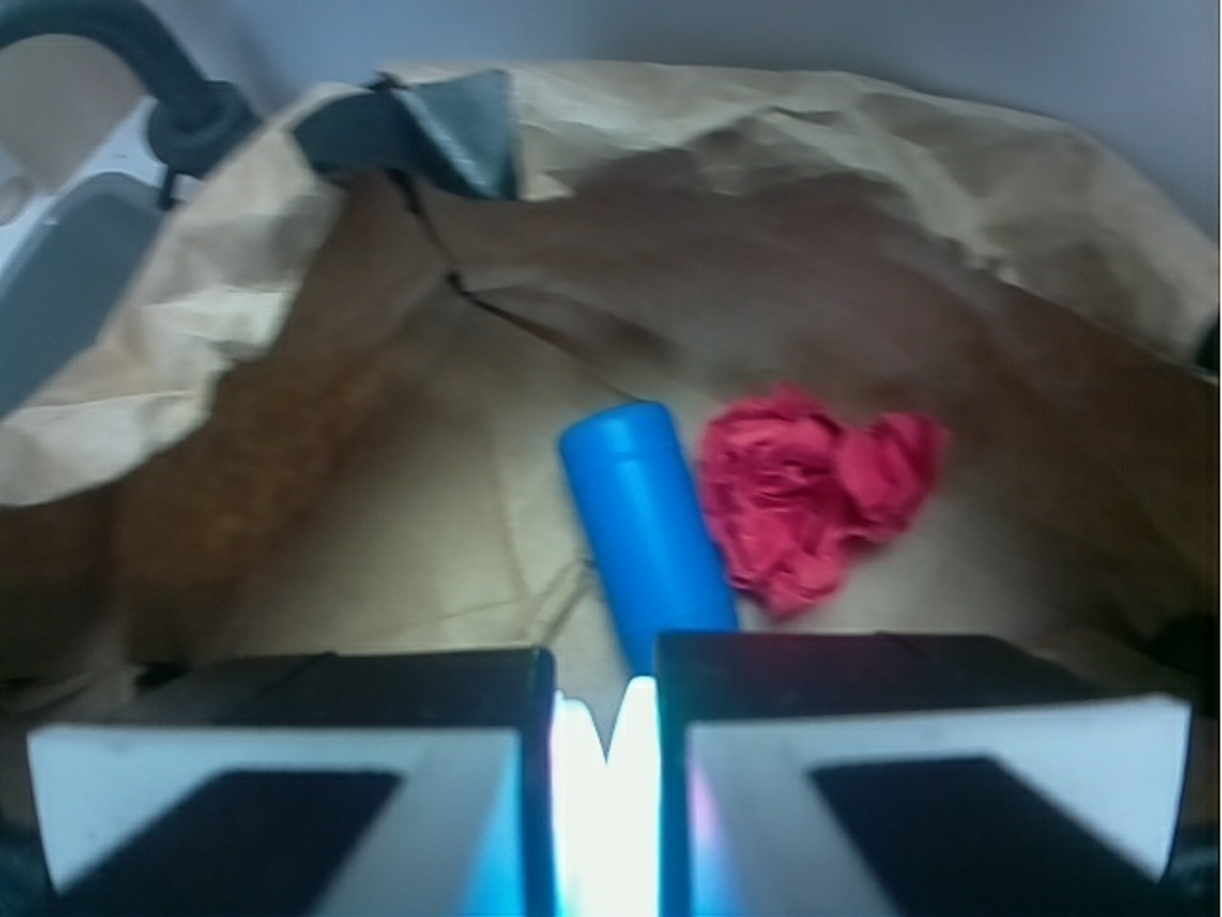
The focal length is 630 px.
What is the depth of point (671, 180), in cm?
12.0
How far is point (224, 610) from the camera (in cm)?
19.8
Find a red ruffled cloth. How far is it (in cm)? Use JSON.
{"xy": [804, 488], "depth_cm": 16.3}
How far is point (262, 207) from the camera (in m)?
0.104
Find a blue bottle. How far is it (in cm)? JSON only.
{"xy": [631, 478], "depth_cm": 16.9}
